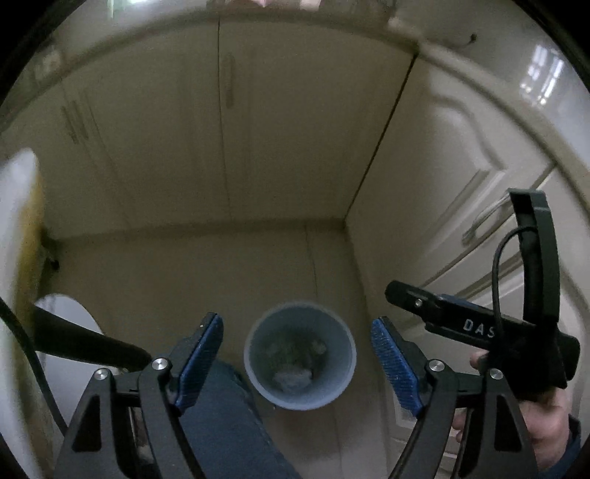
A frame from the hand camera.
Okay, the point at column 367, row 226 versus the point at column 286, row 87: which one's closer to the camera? the point at column 286, row 87
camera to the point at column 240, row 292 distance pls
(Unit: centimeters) 77.5 centimeters
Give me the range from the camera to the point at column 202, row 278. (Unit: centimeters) 77.7 centimeters
